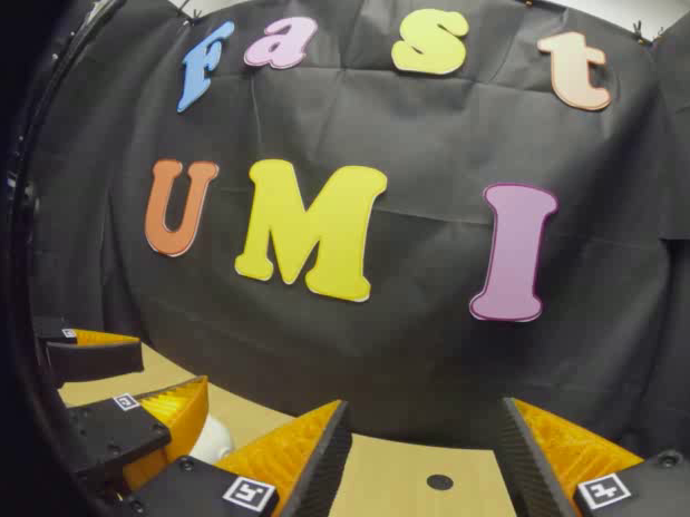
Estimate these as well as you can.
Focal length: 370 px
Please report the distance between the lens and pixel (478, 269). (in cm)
70.7 centimeters
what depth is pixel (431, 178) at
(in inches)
29.3 inches
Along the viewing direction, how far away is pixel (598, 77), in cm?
65.7 centimeters
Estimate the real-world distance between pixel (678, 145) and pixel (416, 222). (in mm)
731 millimeters
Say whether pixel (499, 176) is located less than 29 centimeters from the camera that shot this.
no
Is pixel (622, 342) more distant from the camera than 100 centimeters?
no
